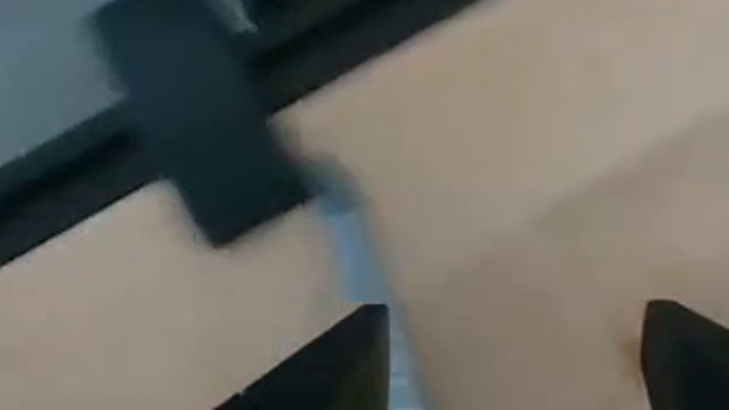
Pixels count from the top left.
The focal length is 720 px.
Determine whether the point at (192,367) is located at a distance greater than 100 millimetres from the camera. (Y/N)
Answer: Y
Determine the distance from the point at (509,170) to the point at (630,106). [mm] Answer in a sentence.
Answer: It comes to 30 millimetres.
How far does the point at (699,49) lie from the point of view of this shot? [mm] Tell me briefly.
Answer: Close to 149 millimetres.
Check whether the distance from the camera to the point at (331,289) is below 60 millimetres. (Y/N)
Answer: N
